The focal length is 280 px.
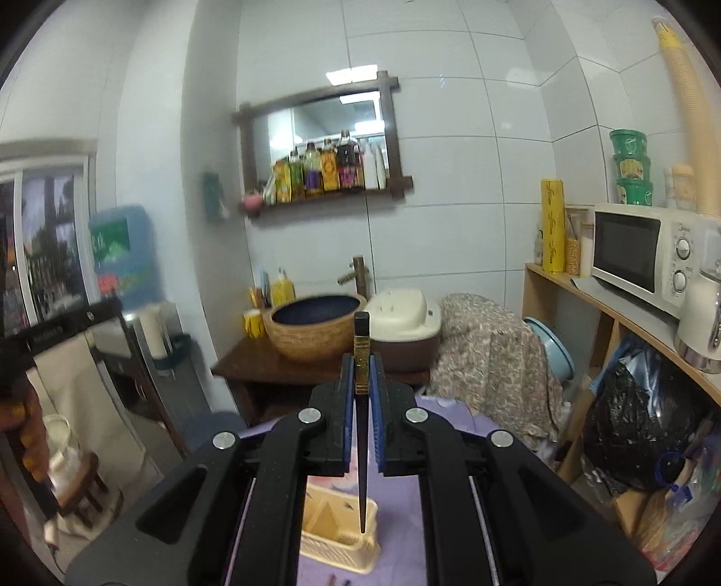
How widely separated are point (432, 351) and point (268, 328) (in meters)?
0.541

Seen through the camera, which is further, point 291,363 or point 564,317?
point 564,317

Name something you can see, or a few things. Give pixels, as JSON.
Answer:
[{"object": "cream holder", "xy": [338, 537]}, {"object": "black chopstick", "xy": [362, 451]}]

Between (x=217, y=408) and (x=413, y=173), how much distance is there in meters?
1.331

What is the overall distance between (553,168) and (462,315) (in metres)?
0.819

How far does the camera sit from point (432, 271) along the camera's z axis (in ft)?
3.791

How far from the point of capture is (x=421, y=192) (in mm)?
1069

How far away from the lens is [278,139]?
1.087 m

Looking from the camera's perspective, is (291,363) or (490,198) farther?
(490,198)

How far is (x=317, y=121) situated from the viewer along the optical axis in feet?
3.404

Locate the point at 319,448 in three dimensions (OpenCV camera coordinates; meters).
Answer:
(-0.012, 0.046, 0.071)

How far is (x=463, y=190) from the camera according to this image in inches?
40.88

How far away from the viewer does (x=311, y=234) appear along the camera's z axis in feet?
3.887

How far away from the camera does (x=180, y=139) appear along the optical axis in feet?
2.417

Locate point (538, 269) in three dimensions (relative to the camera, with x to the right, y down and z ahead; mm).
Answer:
(721, -90, 959)

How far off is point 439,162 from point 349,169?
0.377 meters

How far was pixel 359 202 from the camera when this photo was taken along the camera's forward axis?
111.7 cm
